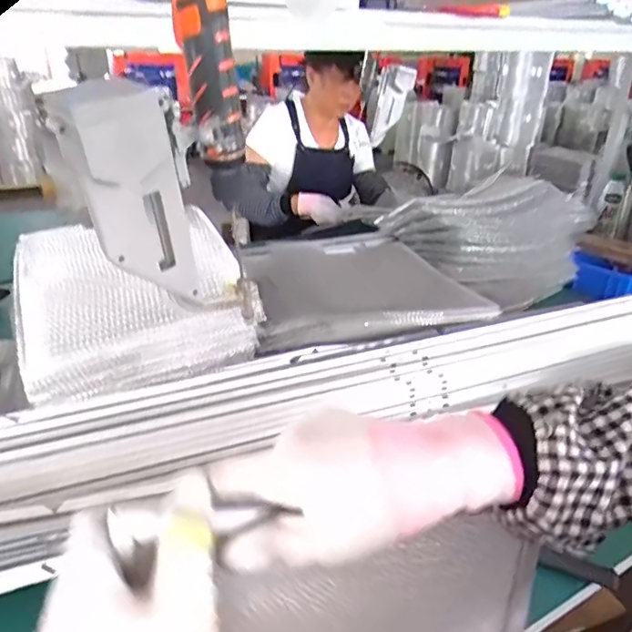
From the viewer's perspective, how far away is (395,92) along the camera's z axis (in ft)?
4.039

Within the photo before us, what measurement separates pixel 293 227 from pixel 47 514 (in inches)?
45.25

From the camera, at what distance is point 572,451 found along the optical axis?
0.278 metres

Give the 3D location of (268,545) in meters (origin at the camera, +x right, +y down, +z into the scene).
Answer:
(-0.024, 0.114, 0.272)

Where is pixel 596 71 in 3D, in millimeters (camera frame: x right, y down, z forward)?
(1233, -1077, 2412)

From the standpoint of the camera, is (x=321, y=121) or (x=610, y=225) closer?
(x=610, y=225)

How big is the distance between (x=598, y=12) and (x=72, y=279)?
29.79 inches

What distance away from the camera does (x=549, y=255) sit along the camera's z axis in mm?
1115

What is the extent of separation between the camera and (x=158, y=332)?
24.20 inches

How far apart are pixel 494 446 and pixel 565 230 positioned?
3.167 feet

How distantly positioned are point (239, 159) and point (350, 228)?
845mm

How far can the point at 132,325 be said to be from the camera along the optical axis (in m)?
0.618

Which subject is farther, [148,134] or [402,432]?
[148,134]

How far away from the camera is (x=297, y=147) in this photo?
5.229 feet

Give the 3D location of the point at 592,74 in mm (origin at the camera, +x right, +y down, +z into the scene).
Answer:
(1248, -1092, 2474)

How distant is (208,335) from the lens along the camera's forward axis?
0.646 m

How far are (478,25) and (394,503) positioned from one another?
25.89 inches

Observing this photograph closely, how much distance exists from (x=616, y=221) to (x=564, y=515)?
1.190m

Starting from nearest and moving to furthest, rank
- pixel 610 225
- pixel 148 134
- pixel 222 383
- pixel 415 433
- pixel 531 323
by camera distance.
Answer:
pixel 415 433 < pixel 148 134 < pixel 222 383 < pixel 531 323 < pixel 610 225

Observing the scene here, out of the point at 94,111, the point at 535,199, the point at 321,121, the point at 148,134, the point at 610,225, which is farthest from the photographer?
the point at 321,121

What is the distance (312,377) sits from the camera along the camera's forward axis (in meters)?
0.736

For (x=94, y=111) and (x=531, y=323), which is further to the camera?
(x=531, y=323)

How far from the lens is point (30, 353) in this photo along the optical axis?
0.583m
